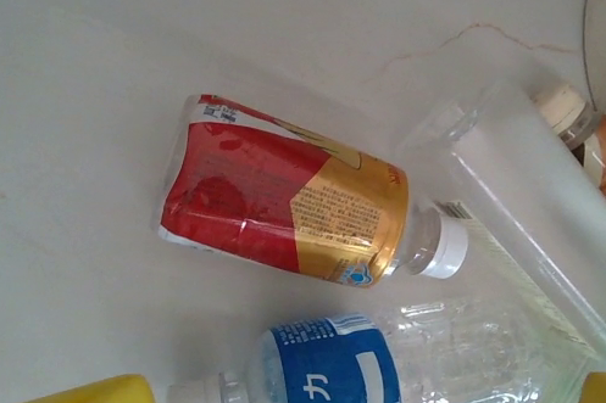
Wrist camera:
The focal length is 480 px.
Does a push to the left in the image carry the blue-label bottle at [334, 397] toward or away from the frosted bottle at [565, 235]? -> away from
If the blue-label bottle at [334, 397] were stacked directly on top of the frosted bottle at [565, 235], which way would the blue-label bottle at [334, 397] have to shift sideways in the image: right or left? -> right
